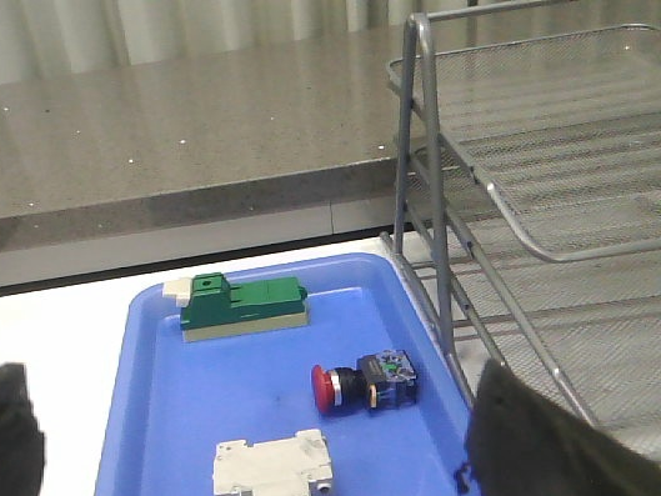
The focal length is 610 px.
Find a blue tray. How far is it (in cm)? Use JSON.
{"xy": [184, 396], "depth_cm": 51.8}
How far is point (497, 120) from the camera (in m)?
0.534
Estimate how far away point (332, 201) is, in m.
0.676
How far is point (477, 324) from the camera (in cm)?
44.0
